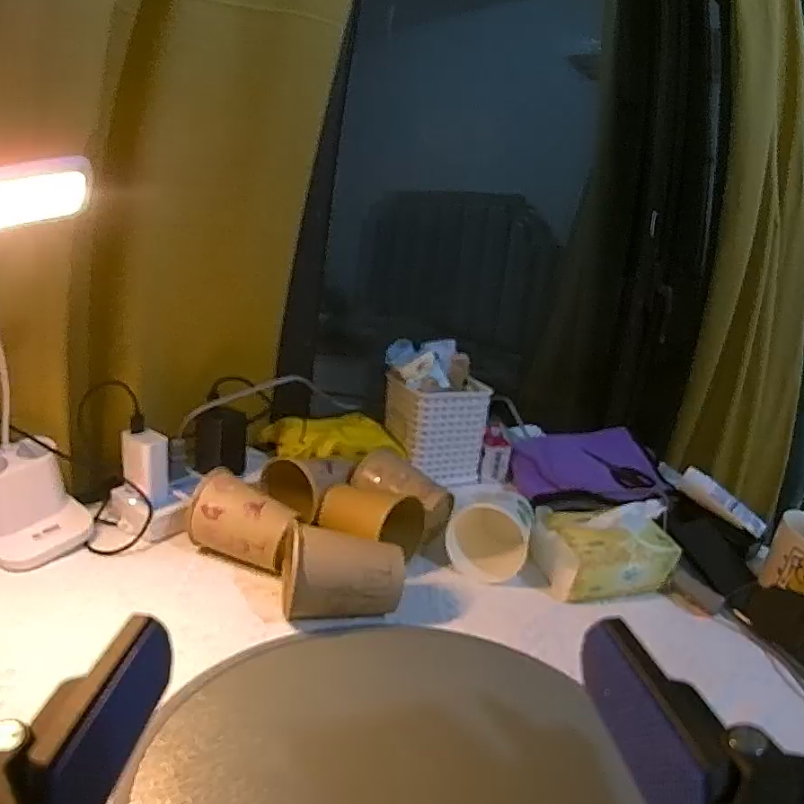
- For my lab report, what is the width of the brown paper cup @ (338,574) in centimeters? Just the number.
= 6.0
- I'd like the real length of the brown paper cup @ (338,574), please. (Unit: centimeters) Just the number.
= 8.8
- Need the farther of the white basket @ (437,428) and the brown paper cup @ (338,574) from the camera.
= white basket
